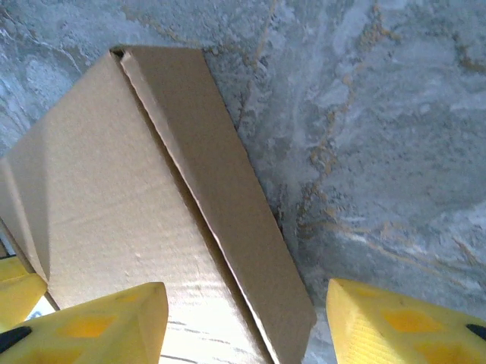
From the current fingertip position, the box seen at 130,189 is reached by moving 47 millimeters left, 18 millimeters up and 38 millimeters forward.
